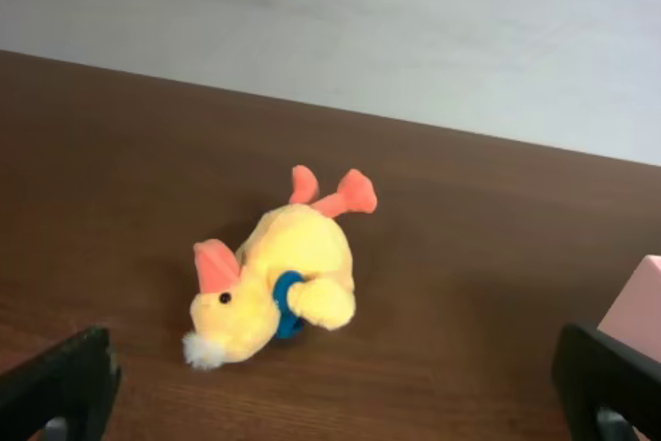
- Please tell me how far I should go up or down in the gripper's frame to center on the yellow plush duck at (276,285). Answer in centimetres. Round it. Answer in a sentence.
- The up/down move of the end effector in its own frame that lines it up with the yellow plush duck at (276,285) is 10 centimetres down.
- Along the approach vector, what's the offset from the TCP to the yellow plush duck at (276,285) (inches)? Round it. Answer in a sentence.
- The along-axis distance from the fingertips to the yellow plush duck at (276,285) works out to 6 inches.
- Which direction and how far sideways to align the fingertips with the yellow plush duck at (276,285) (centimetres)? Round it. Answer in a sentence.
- I need to move sideways to line up with the yellow plush duck at (276,285), and the move is 4 centimetres left.
